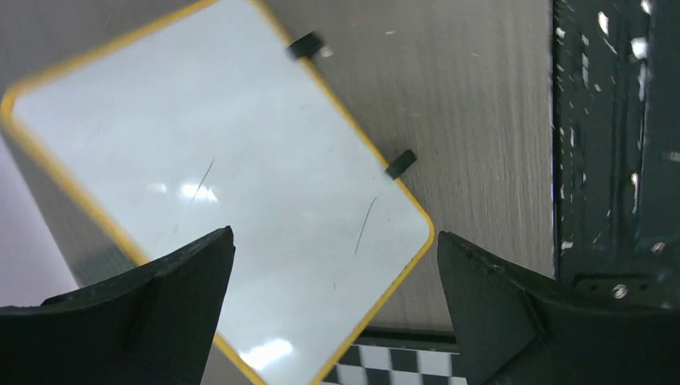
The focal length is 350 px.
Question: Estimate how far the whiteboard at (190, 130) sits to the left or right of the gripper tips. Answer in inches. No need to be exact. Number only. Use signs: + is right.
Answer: -4

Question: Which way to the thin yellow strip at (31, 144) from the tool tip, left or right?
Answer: left

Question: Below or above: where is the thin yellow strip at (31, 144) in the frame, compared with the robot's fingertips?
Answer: above

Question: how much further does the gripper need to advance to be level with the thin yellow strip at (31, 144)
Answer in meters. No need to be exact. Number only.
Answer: 0.09

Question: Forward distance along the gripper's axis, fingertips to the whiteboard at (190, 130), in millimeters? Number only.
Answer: 129

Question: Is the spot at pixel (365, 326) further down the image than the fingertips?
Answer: yes

